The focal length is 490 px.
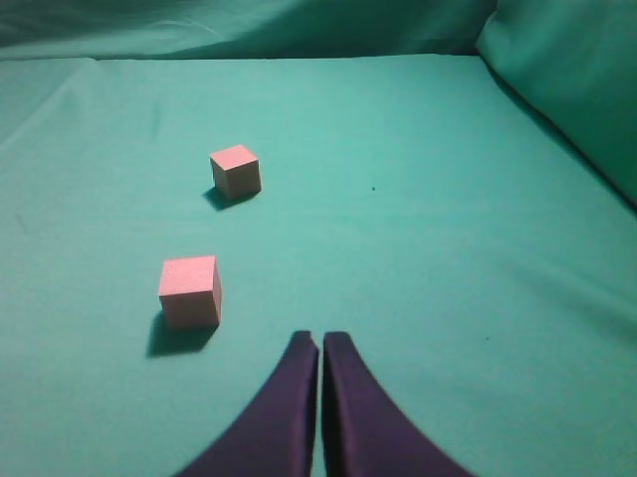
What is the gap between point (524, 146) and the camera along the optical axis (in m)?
0.445

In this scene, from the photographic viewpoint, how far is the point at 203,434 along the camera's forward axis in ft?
0.785

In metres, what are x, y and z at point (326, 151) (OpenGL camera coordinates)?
(0.006, 0.064, -0.454)

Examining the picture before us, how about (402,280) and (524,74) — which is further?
(524,74)

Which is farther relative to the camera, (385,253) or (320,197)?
(320,197)

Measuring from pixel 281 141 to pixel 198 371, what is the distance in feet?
0.851

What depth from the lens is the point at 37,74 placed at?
0.636 meters

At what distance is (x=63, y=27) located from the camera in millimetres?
667

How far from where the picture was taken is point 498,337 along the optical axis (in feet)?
0.913

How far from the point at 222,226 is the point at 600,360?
0.258m

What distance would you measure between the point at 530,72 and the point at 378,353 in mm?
365

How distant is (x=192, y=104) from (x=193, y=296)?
326 mm

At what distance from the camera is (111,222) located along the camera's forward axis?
1.242ft

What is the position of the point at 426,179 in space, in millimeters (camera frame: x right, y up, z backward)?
(89, 35, -410)

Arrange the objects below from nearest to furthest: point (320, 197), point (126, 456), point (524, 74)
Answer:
1. point (126, 456)
2. point (320, 197)
3. point (524, 74)

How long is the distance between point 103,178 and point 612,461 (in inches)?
16.12

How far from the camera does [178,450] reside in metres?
0.233

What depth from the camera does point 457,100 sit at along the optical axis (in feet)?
1.733

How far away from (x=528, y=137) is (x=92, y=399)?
1.341ft

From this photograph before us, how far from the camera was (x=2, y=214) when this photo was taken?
39.2 centimetres

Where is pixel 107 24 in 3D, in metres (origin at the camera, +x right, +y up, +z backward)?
(-0.286, 0.264, -0.661)

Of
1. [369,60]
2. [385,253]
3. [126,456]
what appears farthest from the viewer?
[369,60]

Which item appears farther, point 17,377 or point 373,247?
point 373,247
